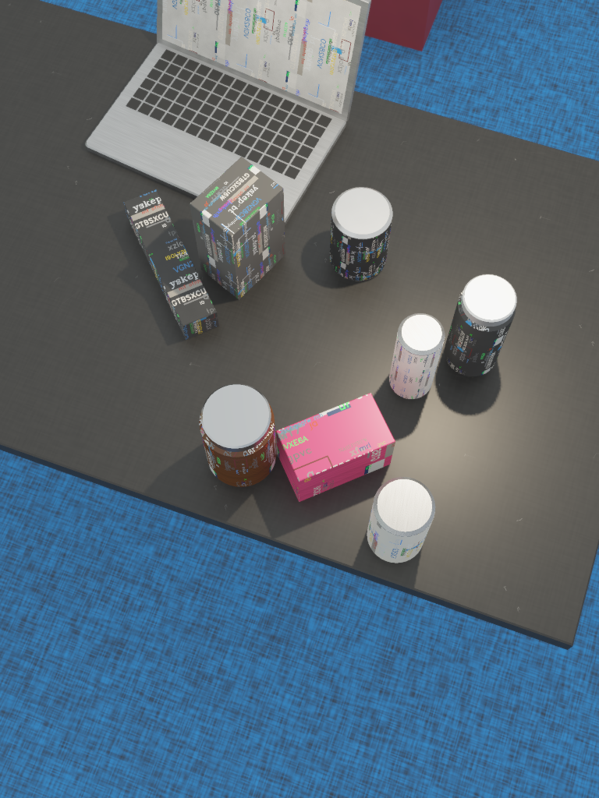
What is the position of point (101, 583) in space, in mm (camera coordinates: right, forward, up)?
(-390, 2057, -362)

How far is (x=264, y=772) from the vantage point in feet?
6.300

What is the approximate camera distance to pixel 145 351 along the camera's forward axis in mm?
1314

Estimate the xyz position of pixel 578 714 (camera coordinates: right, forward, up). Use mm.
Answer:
(521, 1960, -590)

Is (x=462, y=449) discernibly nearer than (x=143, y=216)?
Yes

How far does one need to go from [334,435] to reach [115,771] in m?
1.046

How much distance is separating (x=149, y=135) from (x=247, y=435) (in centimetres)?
52.0

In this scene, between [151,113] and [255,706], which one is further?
[255,706]

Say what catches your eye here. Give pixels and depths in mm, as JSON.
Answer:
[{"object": "box", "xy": [171, 265], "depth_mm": 1318}]

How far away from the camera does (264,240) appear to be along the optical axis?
4.206 ft

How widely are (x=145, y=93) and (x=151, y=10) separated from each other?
1.300 metres

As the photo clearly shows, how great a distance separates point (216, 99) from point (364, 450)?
57.7 cm

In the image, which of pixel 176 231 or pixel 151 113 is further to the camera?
pixel 151 113

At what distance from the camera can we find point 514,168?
1.421 metres

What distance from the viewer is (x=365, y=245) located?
127.0cm

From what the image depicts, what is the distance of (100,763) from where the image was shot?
6.322ft

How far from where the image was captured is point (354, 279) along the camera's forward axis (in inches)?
52.98

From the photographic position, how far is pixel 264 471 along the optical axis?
1.221 m
